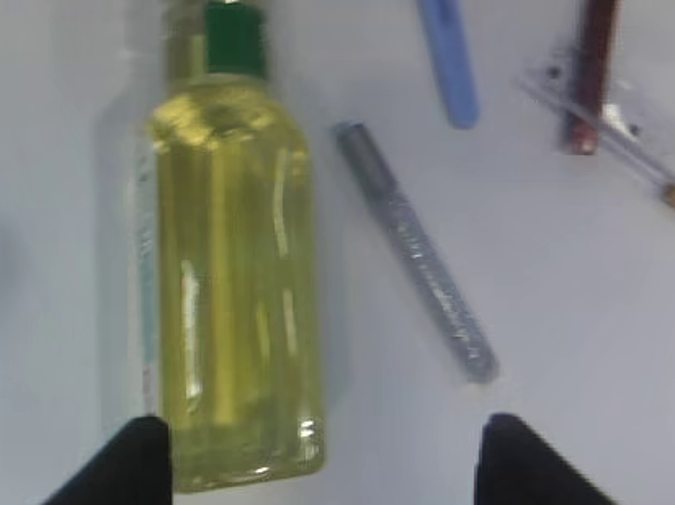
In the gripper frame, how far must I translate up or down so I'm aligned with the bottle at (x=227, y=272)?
down 3.0 cm

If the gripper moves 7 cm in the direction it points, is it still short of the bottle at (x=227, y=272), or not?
yes

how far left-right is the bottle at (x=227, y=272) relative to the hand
left 3.2 cm

